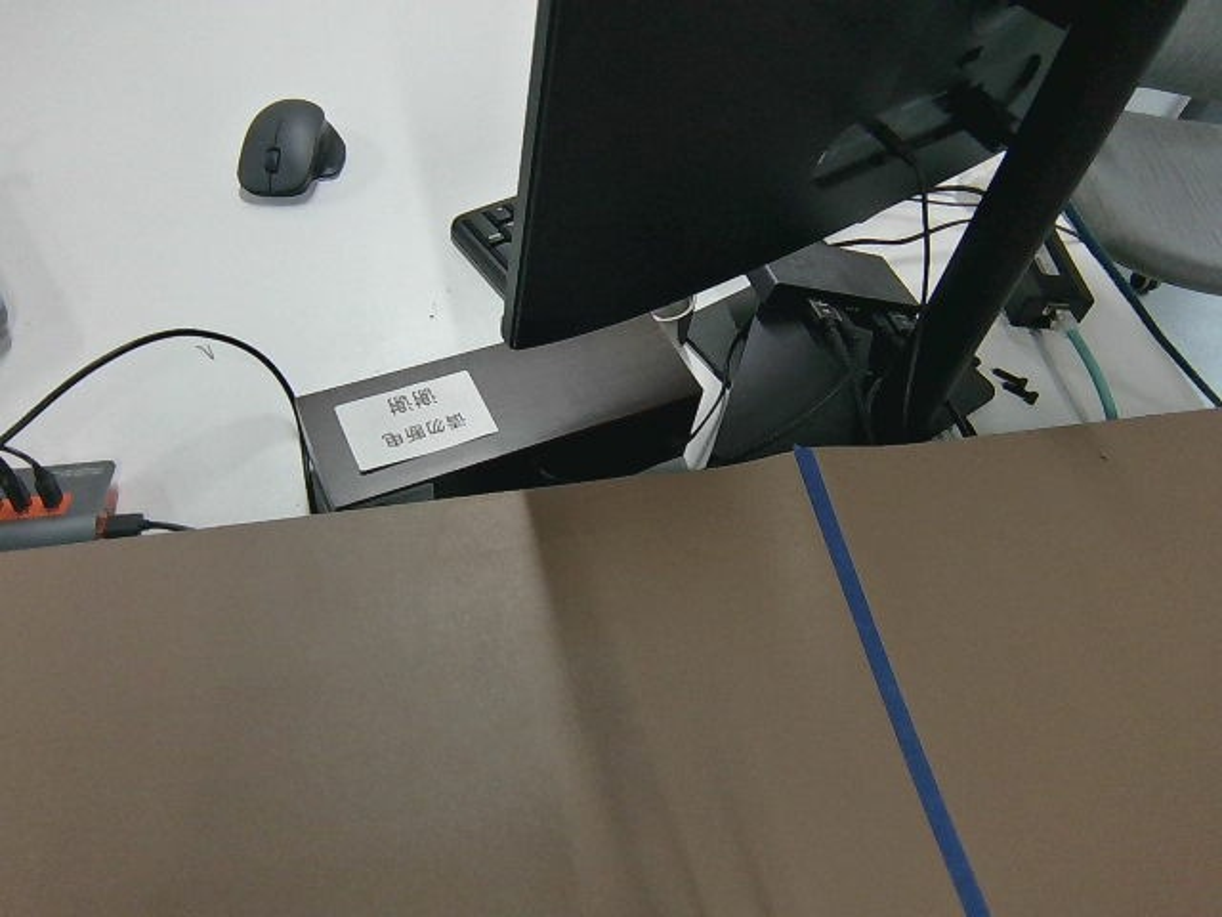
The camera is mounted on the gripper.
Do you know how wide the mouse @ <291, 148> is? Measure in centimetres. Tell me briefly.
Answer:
Approximately 7.9 cm.
